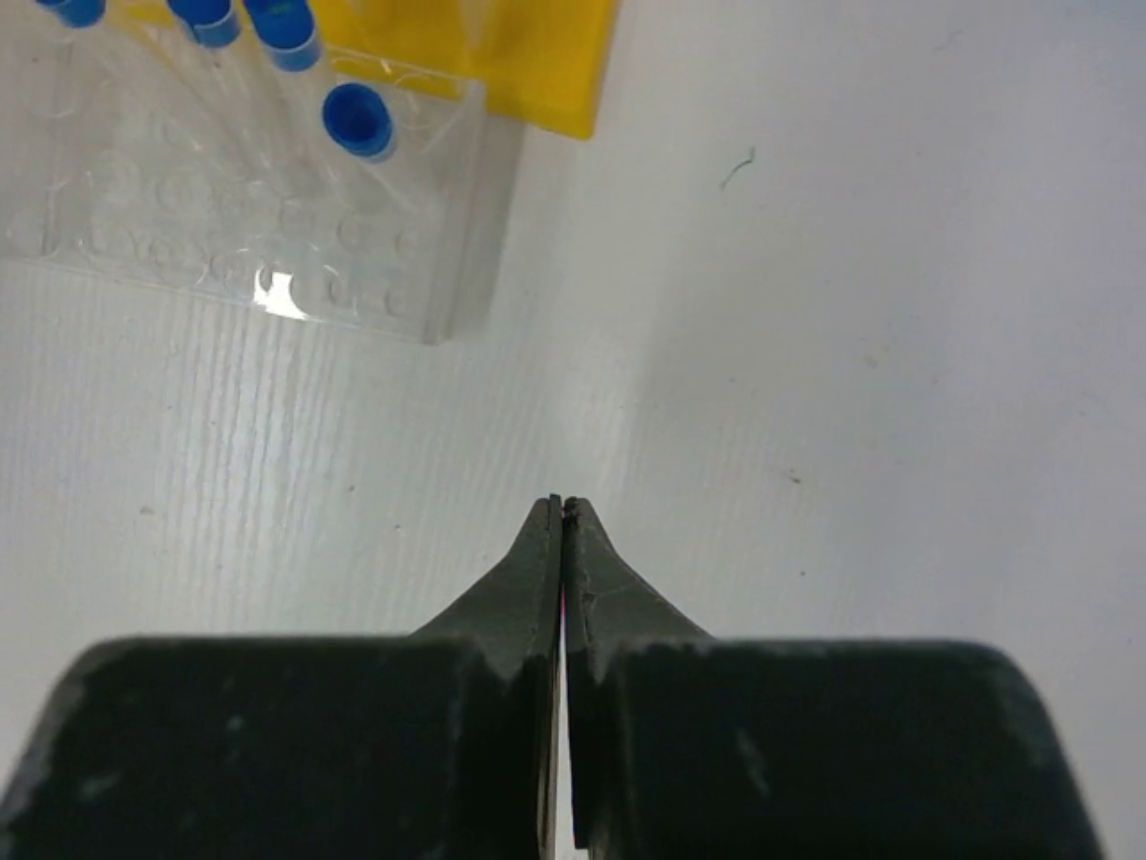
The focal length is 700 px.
I'm curious how wide the blue cap located at x=355, y=117 is.
1.3 centimetres
Compute the depth of the blue cap located at x=355, y=117 in camera coordinates.
14.2 centimetres
